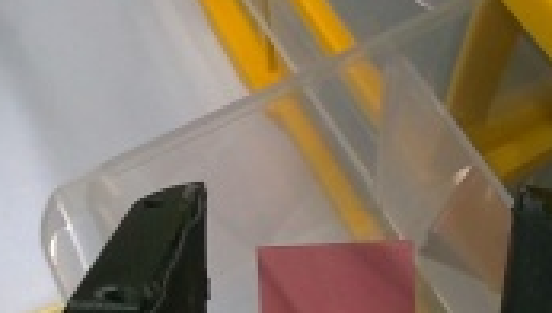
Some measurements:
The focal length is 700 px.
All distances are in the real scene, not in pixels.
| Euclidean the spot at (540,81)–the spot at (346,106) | 7.3 centimetres |
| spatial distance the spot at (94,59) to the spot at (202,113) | 7.3 centimetres |
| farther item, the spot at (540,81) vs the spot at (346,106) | the spot at (540,81) |
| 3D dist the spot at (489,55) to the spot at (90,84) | 26.8 centimetres |
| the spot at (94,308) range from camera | 7.0 centimetres |
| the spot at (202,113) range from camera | 37.5 centimetres |
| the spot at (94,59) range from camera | 39.5 centimetres |
